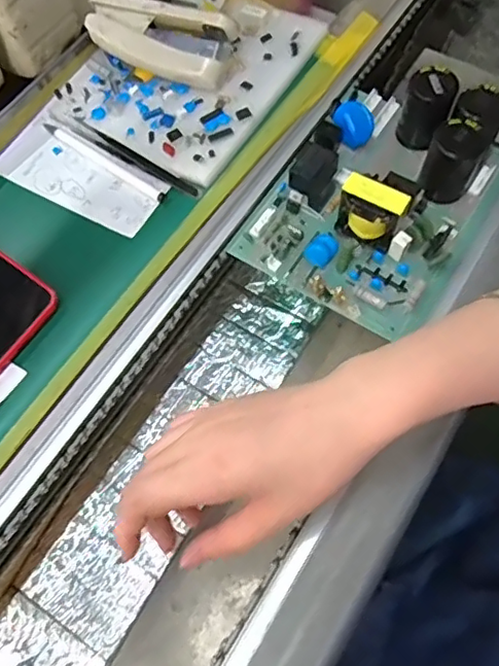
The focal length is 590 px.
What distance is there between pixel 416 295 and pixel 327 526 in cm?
16.2

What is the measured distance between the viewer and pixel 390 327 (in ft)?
1.299

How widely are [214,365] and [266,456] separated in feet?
0.750

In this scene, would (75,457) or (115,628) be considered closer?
(75,457)

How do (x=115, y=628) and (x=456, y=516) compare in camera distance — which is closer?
(x=115, y=628)

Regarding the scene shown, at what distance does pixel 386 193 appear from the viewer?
379 mm

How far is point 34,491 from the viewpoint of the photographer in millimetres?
359

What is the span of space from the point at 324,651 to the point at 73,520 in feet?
0.706

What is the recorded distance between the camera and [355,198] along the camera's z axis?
0.383m

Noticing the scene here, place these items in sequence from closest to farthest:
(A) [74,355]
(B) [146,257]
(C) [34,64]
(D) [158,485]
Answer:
(D) [158,485] → (A) [74,355] → (B) [146,257] → (C) [34,64]

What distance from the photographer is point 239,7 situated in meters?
0.492

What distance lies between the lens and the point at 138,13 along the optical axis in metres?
0.443

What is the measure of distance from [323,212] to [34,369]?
0.754ft

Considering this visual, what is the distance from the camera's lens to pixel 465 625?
0.419 meters

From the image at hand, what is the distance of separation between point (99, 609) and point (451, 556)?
0.273 m

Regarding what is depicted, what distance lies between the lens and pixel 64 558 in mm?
432

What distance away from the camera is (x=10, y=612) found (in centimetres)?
41.6

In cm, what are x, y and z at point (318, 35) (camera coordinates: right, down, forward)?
(5.7, -24.6, 48.1)

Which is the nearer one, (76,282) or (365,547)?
(365,547)

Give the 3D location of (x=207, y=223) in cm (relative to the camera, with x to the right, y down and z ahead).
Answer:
(-3.0, -7.8, 41.9)

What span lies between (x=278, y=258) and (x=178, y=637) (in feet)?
0.909

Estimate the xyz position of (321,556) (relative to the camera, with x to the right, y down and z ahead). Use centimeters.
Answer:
(3.9, 12.0, 32.4)

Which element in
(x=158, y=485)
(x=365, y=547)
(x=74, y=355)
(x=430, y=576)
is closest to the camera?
(x=158, y=485)
